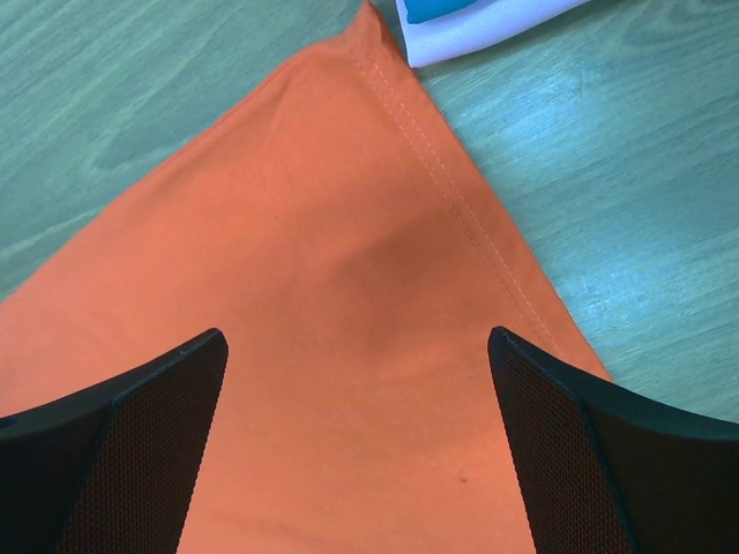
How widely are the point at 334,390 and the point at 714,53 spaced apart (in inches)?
8.53

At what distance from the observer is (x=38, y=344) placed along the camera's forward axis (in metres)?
0.260

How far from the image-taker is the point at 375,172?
20.4 cm

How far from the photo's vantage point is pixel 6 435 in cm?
6.7

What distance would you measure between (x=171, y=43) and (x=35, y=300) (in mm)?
162

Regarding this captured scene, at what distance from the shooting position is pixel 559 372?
0.335ft

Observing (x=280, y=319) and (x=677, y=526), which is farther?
(x=280, y=319)

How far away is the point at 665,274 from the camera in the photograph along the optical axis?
19.2cm

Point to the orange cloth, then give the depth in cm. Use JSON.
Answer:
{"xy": [345, 230], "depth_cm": 21.3}

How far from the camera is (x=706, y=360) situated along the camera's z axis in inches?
7.77

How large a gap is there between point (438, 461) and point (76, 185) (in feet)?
0.770

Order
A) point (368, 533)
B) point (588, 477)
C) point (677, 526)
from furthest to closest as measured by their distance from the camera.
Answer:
point (368, 533) > point (588, 477) > point (677, 526)

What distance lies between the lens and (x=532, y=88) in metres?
0.185

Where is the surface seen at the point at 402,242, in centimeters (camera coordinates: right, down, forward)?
(1.4, -1.7, 20.9)

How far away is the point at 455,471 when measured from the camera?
9.10 inches

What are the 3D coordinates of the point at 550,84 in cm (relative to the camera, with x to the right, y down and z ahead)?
(7.3, -8.0, 18.4)

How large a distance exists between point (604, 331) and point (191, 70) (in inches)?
8.80

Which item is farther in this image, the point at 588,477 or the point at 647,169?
the point at 647,169
